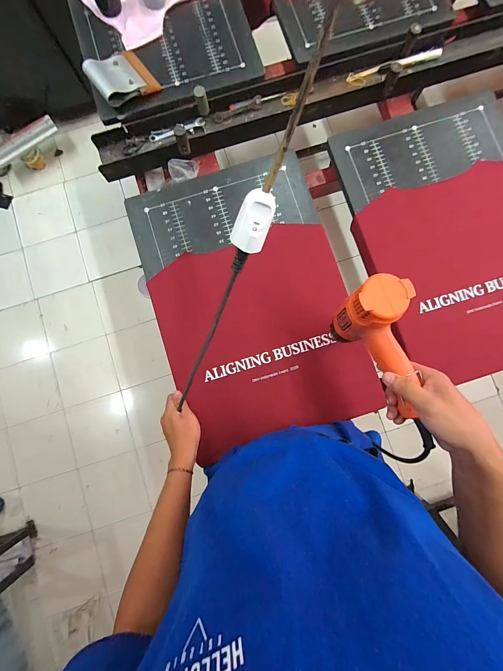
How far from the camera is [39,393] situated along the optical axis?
1492mm

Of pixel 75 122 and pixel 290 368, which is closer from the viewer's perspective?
pixel 290 368

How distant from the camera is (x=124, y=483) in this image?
1480 mm

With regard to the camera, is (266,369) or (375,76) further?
(375,76)

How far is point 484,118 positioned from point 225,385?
2.781 ft

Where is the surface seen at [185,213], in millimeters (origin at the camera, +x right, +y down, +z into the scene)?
(-147, -269, 600)

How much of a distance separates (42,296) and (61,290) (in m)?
0.107

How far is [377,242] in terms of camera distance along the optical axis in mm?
599

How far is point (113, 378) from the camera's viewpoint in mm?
1480

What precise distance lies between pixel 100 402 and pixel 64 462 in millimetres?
376

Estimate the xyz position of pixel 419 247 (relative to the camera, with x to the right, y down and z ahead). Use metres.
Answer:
(0.376, -0.197, 0.605)

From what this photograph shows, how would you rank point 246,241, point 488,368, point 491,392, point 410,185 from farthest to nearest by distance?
point 491,392, point 410,185, point 488,368, point 246,241

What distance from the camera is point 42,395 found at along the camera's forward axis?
58.51 inches

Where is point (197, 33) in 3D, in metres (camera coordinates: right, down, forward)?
(-0.131, -0.730, 0.654)

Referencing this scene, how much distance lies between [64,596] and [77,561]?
177 millimetres

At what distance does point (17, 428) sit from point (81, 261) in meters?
0.971

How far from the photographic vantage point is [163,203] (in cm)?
60.4

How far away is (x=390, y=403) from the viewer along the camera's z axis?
35.8cm

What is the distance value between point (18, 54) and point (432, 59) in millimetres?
1831

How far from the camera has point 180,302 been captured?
1.924ft

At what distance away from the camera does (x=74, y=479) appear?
146.5 cm

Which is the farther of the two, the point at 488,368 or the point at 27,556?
the point at 27,556

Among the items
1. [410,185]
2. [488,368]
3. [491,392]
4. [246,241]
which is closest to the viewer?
[246,241]
